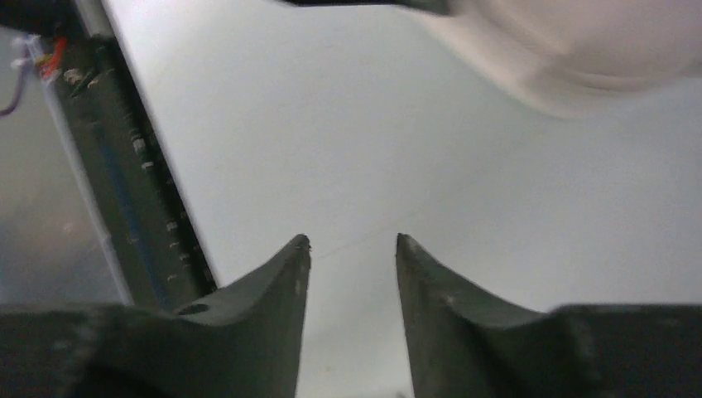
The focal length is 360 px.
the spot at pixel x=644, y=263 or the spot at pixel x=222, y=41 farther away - The spot at pixel x=222, y=41.
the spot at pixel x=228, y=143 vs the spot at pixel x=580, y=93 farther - The spot at pixel x=228, y=143.
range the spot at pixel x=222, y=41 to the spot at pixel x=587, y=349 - 14.9 inches.
